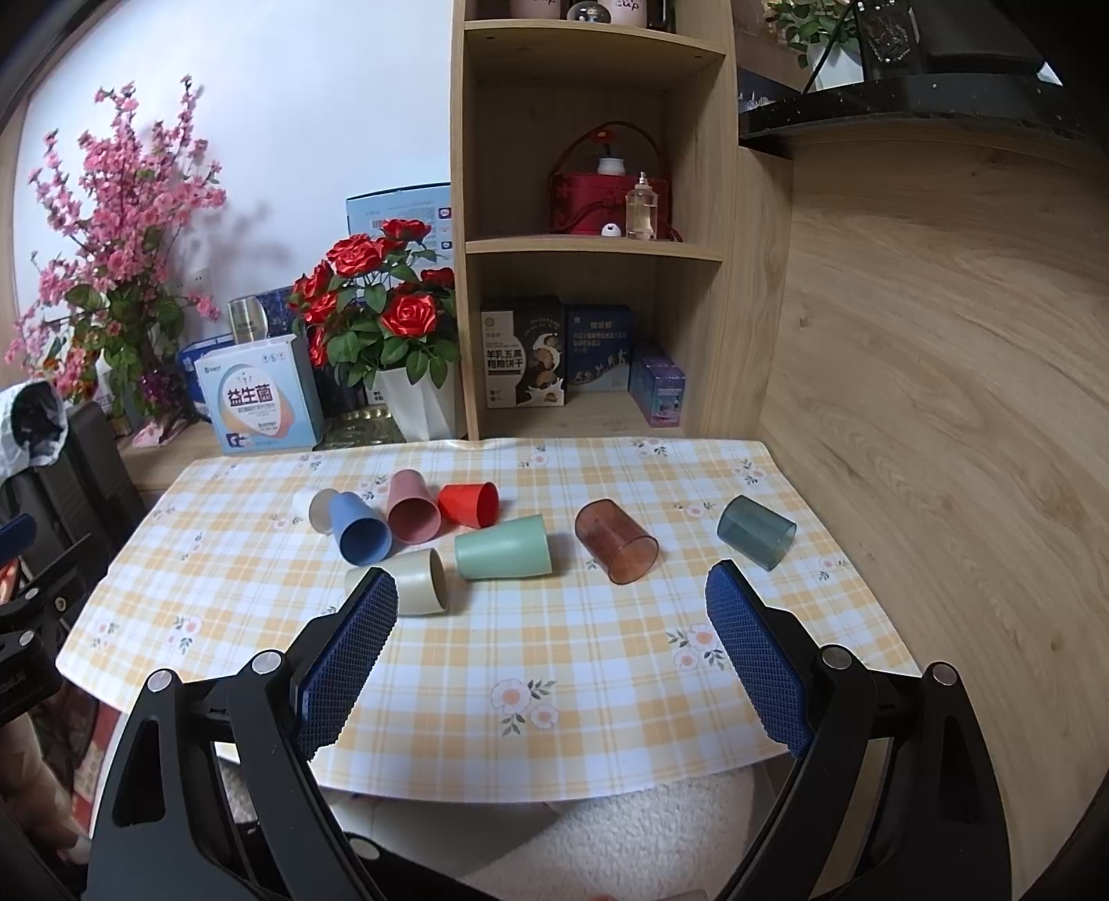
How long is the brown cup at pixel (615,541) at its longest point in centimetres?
11.3 cm
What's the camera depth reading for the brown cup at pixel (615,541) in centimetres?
47.2 cm
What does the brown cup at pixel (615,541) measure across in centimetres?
6.4 cm
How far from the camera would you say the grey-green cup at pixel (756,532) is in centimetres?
49.5 cm
